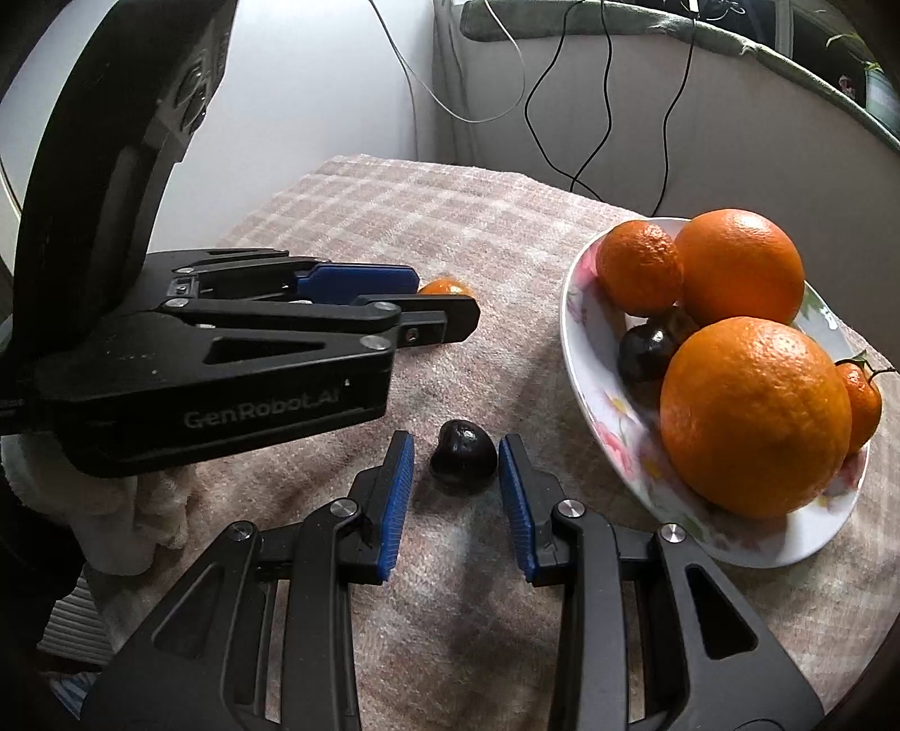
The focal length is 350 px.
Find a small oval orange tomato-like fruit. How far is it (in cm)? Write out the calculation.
Pixel: (445, 285)
Edges: (424, 285), (469, 287)
Span in pixels = √((469 - 424)² + (287 - 285)²) = 45 px
Physical span ≈ 2.1 cm
Distance = focal length · physical span / span in pixels = 350 · 2.1 / 45 = 16.3 cm
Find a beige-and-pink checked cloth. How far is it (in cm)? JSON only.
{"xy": [454, 640], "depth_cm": 8.5}
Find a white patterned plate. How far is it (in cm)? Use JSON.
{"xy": [592, 326], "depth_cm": 12.7}
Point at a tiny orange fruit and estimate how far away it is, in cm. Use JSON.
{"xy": [639, 262], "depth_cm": 11.0}
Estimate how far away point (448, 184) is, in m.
0.27
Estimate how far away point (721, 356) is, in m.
0.07
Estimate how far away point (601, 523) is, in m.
0.07
